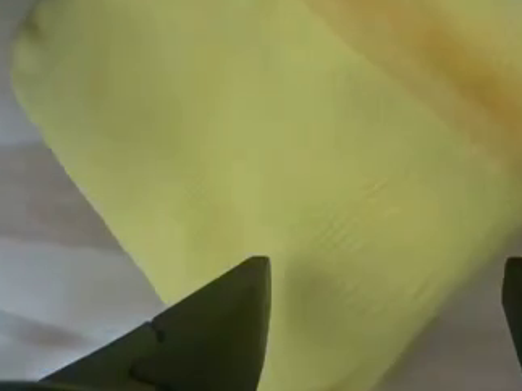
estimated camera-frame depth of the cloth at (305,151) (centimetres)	13.7
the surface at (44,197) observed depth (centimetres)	24.9
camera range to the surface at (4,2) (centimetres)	23.2
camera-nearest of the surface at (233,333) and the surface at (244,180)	surface at (233,333)
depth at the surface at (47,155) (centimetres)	23.8
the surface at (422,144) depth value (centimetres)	11.5
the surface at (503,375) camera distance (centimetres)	12.5
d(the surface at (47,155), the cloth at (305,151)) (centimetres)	14.4
